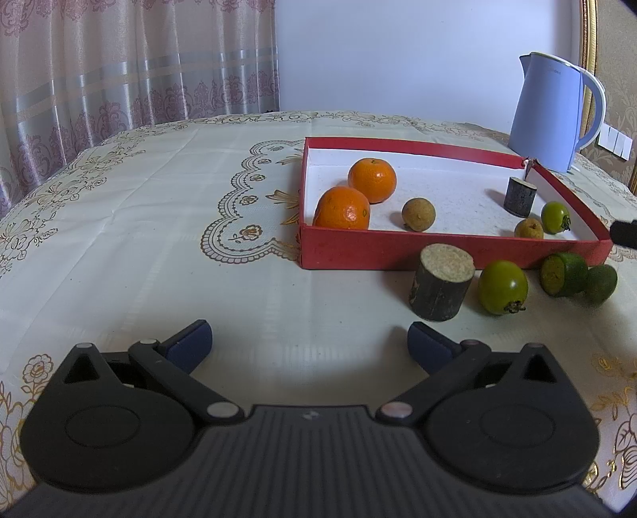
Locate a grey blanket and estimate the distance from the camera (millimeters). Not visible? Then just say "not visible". not visible
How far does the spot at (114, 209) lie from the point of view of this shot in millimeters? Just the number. 263
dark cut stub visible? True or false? True.
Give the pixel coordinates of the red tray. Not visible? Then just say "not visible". (372, 250)
